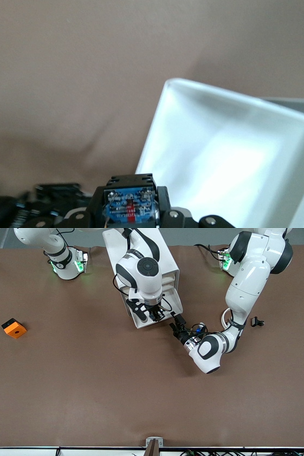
Q1. Give the 3D distance separating the white tray seen at column 231, row 169 and the spot at column 253, row 100. Answer in inches.
A1. roughly 3.6 inches

Q2. Give the 3D distance separating the spot at column 218, row 83 and the spot at column 231, row 127. Answer in inches.
A2. roughly 3.7 inches

Q3. Give the 3D distance separating the spot at column 256, row 208 and the spot at column 25, row 63. Answer in inches.
A3. roughly 13.7 inches

Q4. Give the 3D distance separating the spot at column 176, row 38 and the spot at column 187, row 152. Answer in inches.
A4. roughly 6.2 inches

